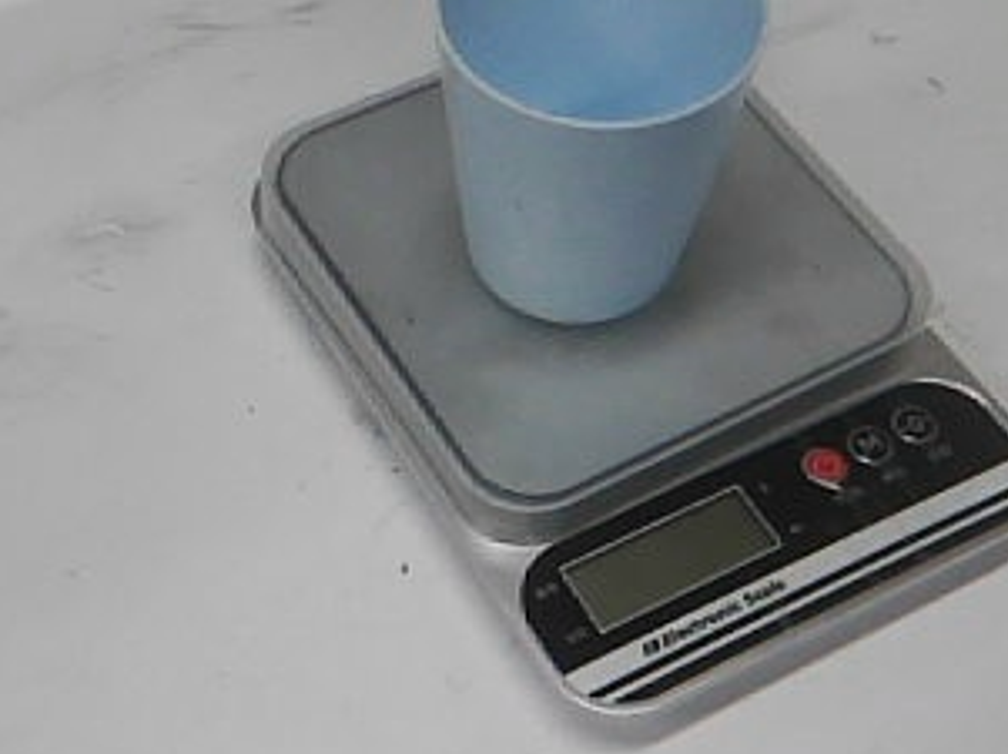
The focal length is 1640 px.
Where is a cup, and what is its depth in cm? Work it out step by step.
Location: (597, 18)
Edges: (447, 108), (738, 108)
Size in pixels = 738 − 447 = 291 px
Real size ≈ 6.5 cm
Distance from the camera = focal length × real size / size in pixels = 1640 × 6.5 / 291 = 36.6 cm
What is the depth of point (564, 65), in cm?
41.5
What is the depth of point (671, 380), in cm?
42.1
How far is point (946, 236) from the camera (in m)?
0.497
